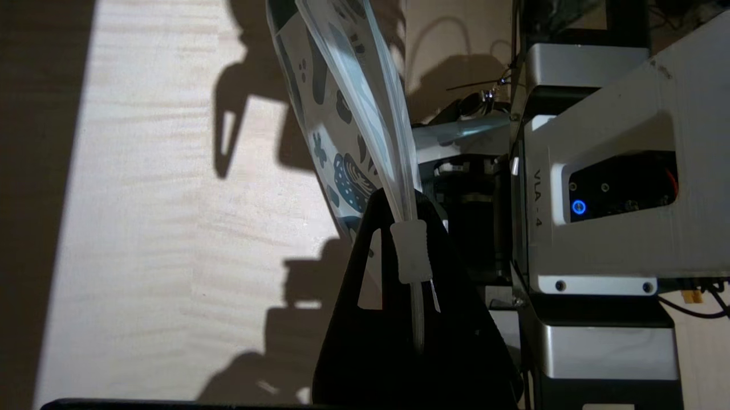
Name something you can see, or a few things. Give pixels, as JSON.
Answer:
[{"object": "bag", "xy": [353, 143]}]

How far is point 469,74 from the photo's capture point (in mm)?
1099

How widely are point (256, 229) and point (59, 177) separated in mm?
123

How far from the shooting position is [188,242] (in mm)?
226

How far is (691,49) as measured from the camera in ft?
0.712

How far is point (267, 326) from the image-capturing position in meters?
0.224

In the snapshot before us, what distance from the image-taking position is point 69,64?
233mm

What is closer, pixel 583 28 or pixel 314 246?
pixel 314 246

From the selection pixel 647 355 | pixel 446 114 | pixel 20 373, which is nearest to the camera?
pixel 20 373

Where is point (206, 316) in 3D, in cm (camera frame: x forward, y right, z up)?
(22.1, -9.5, -6.3)

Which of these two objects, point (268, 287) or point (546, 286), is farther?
point (546, 286)

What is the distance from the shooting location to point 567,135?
0.345 meters

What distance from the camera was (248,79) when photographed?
244mm

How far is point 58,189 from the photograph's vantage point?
22.2 cm

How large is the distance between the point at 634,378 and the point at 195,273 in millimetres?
424

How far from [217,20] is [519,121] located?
1.120 ft

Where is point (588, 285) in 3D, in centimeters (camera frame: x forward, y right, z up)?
(39.0, 23.5, -7.8)

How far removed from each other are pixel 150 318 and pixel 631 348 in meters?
0.436
